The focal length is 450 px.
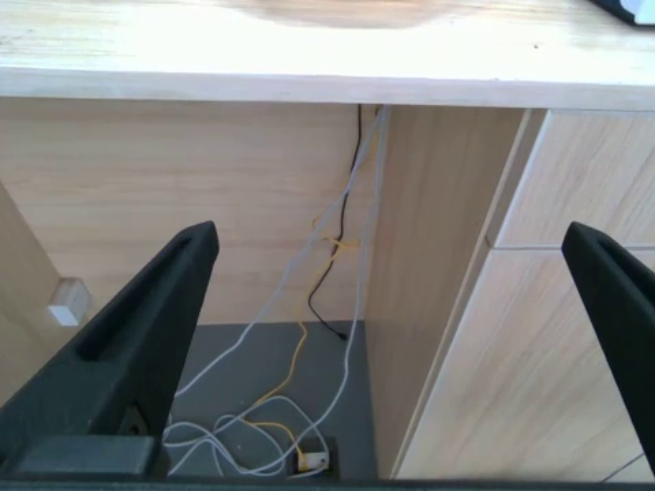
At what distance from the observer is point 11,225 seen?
93.8 centimetres

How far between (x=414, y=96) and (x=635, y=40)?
0.159 meters

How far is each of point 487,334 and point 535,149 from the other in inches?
9.74

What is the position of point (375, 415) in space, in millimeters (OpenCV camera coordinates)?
(114, 401, 1040)

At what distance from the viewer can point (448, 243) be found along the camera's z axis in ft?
1.524

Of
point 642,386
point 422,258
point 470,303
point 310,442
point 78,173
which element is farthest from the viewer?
point 310,442

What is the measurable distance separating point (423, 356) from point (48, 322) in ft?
2.899

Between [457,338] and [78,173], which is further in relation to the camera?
[78,173]

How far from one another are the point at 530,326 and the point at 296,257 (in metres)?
0.686

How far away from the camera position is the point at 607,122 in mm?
254

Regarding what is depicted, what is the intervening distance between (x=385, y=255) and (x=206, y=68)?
25.98 inches

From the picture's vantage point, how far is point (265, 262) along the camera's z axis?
3.558 ft

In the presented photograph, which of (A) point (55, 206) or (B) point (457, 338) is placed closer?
(B) point (457, 338)

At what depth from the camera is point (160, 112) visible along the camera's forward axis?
0.821 m

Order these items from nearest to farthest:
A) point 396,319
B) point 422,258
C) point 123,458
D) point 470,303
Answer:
point 123,458
point 470,303
point 422,258
point 396,319

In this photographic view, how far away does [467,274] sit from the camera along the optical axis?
1.336 ft

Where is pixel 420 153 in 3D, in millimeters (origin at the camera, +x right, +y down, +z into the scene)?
(122, -119, 579)

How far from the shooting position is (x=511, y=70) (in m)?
0.238

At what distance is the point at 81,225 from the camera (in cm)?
99.8

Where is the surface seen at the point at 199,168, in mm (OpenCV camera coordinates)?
(-246, -148, 894)

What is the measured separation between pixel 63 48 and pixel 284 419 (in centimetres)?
99.2

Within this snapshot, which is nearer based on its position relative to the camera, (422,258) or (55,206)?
(422,258)

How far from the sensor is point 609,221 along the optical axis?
1.068 ft
